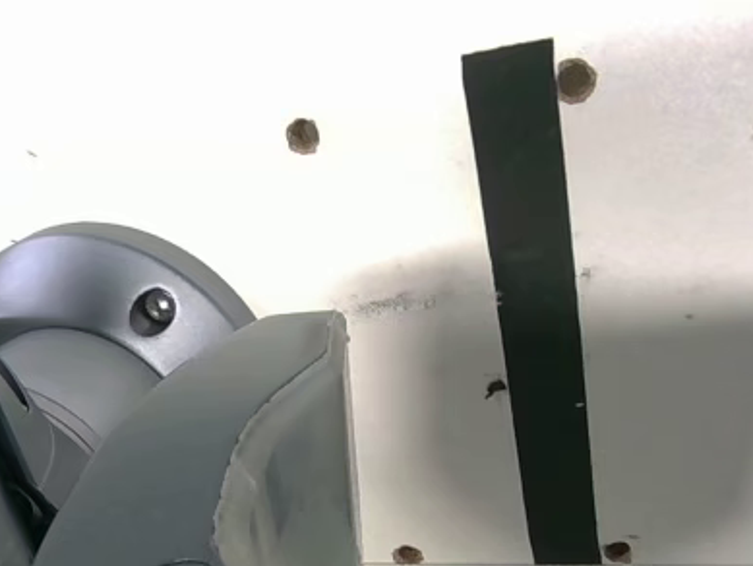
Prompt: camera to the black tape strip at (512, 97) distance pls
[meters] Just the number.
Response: 0.170

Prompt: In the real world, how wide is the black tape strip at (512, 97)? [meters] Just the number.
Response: 0.020

